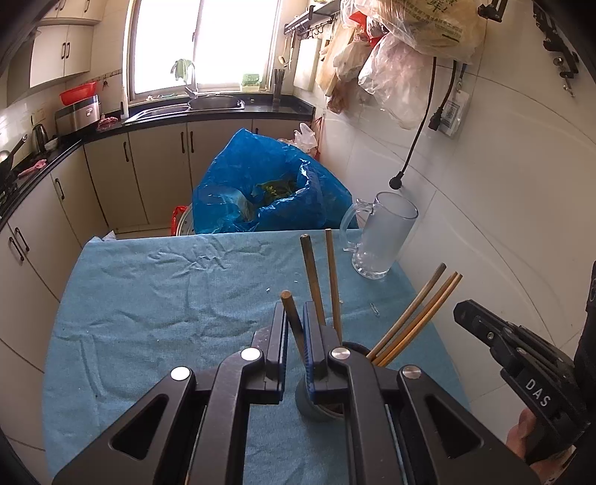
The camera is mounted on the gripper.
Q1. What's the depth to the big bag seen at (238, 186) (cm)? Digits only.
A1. 65.2

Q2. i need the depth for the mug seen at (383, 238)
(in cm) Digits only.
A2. 37.0

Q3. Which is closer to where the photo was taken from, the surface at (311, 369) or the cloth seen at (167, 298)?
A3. surface at (311, 369)

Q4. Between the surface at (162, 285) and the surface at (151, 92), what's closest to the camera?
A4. surface at (162, 285)

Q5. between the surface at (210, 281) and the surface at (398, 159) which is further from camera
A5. surface at (398, 159)

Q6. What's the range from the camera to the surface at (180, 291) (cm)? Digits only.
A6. 34.2

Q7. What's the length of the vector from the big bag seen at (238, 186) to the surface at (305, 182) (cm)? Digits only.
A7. 21.8

